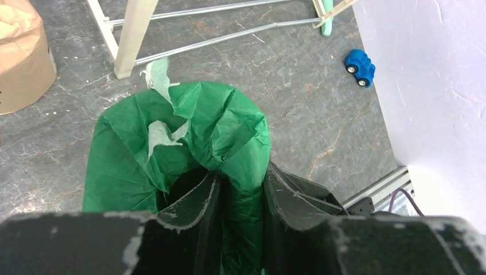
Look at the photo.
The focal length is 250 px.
object width the blue toy car: 0.053 m
longest side of the blue toy car: 0.093 m
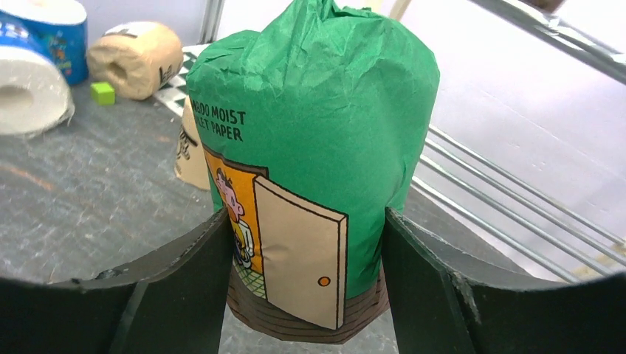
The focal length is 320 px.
object width the labelled tan roll near (136, 54): 0.137 m
